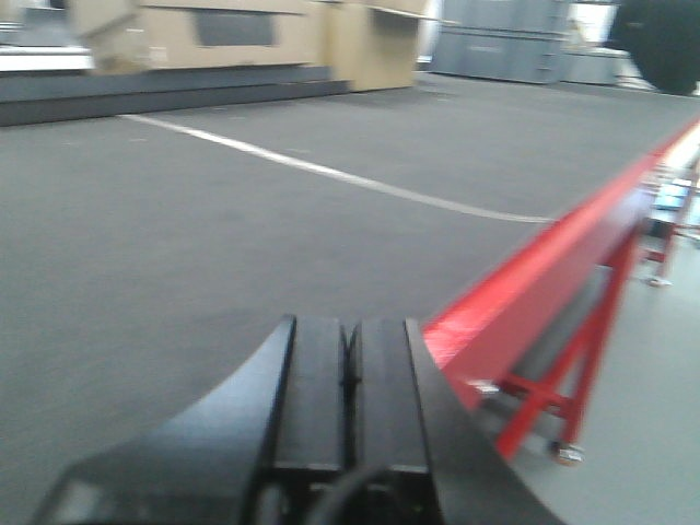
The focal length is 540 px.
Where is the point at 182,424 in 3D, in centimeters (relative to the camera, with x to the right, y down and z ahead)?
(-2.3, 2.8, 8.0)

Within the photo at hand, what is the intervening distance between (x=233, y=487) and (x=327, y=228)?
49.7 cm

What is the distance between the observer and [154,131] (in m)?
0.878

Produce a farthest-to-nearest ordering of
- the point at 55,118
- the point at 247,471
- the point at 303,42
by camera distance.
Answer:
the point at 303,42 → the point at 55,118 → the point at 247,471

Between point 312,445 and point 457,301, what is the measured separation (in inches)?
16.30

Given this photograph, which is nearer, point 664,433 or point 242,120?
point 242,120

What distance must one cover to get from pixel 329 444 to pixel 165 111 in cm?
115.5

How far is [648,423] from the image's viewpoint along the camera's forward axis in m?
2.241

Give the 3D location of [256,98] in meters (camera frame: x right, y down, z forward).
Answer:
(-0.202, -0.333, 1.306)

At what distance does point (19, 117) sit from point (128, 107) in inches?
8.53

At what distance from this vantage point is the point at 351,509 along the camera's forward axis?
7.7 cm

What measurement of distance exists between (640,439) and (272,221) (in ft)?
7.120

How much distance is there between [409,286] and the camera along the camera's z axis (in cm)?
43.4

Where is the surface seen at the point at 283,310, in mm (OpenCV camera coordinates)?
(-43, 56, 410)

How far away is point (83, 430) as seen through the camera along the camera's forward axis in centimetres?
24.4

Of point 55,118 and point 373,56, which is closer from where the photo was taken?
point 55,118

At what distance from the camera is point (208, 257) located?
1.584 feet

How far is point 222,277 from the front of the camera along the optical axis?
44.5 centimetres

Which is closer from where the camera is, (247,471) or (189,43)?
(247,471)

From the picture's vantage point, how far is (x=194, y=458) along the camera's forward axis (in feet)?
0.233

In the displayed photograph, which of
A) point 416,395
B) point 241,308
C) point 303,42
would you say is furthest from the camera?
point 303,42

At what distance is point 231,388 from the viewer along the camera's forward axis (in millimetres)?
94
